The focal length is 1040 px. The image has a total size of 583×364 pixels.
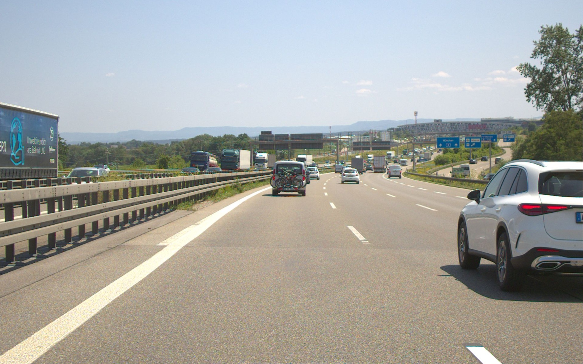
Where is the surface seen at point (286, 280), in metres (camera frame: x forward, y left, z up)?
(13.79, 0.04, -1.35)

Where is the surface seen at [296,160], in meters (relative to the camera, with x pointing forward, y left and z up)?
(52.76, -0.35, 0.92)

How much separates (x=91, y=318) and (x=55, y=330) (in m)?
0.78

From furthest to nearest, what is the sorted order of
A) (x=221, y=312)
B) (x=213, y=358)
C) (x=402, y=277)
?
(x=402, y=277)
(x=221, y=312)
(x=213, y=358)

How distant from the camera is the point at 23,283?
13204mm

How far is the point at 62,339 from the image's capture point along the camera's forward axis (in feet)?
29.6

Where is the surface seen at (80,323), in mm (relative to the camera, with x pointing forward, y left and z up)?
(9985, 2002, -1382)

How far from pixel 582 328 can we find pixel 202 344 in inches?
155

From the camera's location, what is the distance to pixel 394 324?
10133 mm

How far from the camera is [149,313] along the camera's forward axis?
34.9 ft

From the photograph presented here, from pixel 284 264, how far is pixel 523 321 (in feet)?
19.9

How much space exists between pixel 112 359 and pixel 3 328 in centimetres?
191

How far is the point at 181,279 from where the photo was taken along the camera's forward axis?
544 inches

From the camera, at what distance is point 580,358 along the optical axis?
27.6 ft

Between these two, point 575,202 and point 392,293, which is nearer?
point 575,202

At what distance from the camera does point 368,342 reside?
9037 millimetres

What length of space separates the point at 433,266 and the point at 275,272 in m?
2.70

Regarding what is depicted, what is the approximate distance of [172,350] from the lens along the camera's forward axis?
861 centimetres

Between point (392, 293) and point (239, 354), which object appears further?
point (392, 293)

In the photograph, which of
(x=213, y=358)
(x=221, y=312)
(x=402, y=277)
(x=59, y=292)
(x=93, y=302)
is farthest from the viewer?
(x=402, y=277)

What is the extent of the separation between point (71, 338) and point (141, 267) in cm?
616

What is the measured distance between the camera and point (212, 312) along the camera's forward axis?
422 inches

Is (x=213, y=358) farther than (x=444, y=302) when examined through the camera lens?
No
